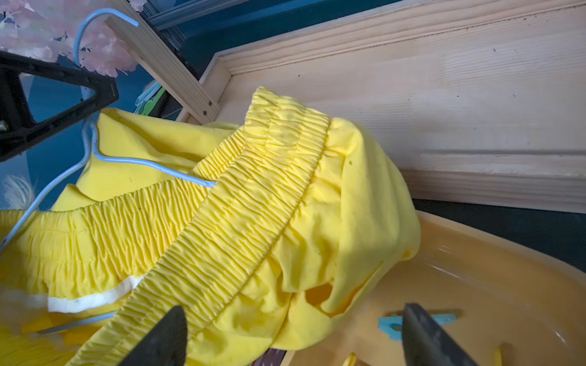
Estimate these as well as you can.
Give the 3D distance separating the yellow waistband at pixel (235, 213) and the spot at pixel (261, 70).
42.1 cm
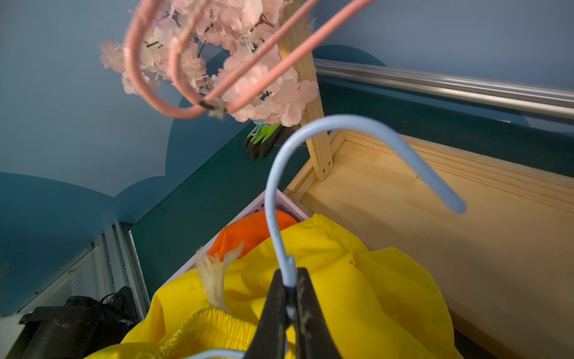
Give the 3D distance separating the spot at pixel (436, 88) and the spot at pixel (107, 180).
83.1 cm
